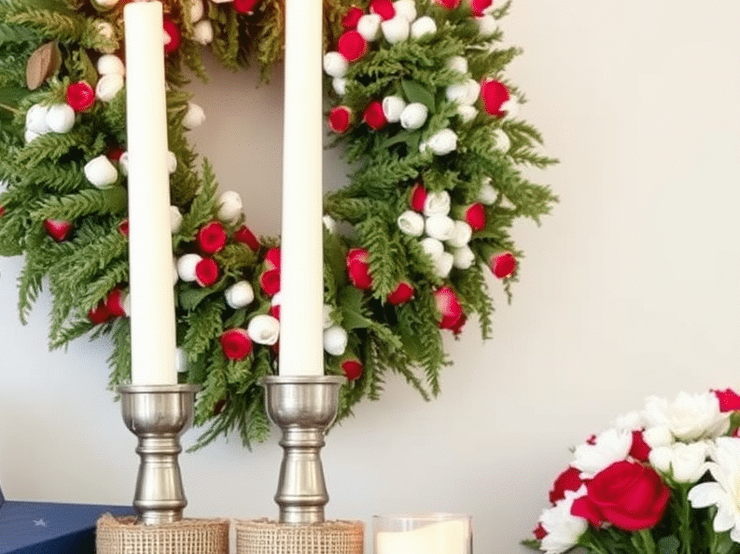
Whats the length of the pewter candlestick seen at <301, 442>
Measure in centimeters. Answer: 8
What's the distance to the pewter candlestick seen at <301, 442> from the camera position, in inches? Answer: 46
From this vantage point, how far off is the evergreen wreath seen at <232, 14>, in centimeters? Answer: 127
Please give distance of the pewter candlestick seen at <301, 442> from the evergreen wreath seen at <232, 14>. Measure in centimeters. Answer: 29
